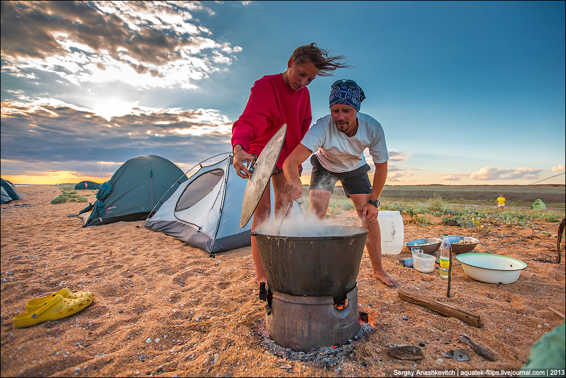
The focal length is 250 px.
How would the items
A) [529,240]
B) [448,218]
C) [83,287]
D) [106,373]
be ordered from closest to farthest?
1. [106,373]
2. [83,287]
3. [529,240]
4. [448,218]

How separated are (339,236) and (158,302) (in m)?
1.80

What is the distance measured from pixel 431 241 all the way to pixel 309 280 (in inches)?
113

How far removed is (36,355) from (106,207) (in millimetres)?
5507

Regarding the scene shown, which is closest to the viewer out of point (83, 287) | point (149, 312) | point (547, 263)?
point (149, 312)

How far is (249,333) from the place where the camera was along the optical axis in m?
1.63

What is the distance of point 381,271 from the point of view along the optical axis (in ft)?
8.33

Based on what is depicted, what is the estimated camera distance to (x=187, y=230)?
4.25 meters

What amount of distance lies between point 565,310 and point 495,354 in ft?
1.94

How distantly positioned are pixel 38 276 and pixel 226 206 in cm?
225

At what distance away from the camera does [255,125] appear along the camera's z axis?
78.2 inches

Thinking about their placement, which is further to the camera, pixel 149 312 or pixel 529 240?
pixel 529 240

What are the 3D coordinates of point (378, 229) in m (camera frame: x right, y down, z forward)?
(0.96, 0.40, 2.47)

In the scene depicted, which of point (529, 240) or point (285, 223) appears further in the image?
point (529, 240)

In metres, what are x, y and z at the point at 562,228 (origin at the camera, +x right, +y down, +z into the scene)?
(2.97, 0.42, 2.61)

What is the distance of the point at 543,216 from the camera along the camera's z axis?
605 cm

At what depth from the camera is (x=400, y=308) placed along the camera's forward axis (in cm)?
198

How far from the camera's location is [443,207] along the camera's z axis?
769 cm

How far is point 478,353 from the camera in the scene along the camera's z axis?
142cm

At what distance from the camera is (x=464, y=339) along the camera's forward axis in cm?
155

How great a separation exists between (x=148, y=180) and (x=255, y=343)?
579 cm

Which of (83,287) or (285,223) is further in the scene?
(83,287)

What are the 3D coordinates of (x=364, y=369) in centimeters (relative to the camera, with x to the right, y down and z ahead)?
(42, 94, 128)
